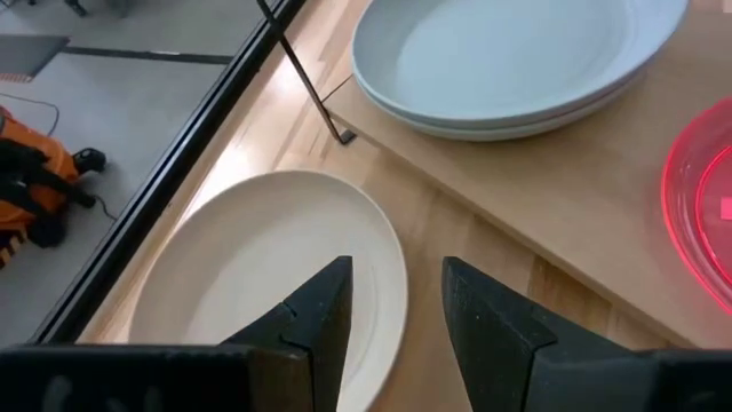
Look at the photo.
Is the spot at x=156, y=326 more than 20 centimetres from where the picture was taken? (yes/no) yes
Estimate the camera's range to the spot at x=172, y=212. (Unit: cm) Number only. 35.7
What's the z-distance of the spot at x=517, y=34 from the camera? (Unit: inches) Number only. 9.8
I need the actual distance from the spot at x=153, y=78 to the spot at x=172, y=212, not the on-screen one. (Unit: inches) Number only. 86.1
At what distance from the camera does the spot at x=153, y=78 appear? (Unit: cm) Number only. 212.0
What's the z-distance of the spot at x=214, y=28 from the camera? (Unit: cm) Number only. 220.8
